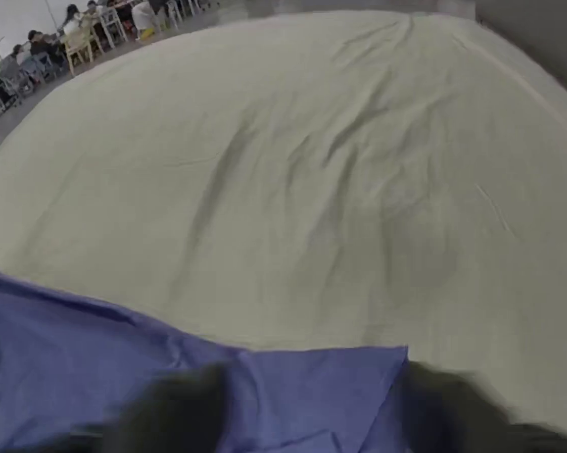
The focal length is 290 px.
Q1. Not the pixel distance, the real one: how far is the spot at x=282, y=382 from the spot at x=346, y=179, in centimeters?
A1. around 21.5 cm

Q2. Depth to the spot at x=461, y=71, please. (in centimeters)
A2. around 44.0 cm

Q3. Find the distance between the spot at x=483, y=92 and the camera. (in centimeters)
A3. around 38.7 cm

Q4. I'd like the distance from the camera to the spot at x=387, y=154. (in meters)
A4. around 0.321 m

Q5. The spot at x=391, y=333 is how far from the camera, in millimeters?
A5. around 201 mm

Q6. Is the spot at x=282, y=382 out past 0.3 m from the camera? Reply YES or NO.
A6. NO

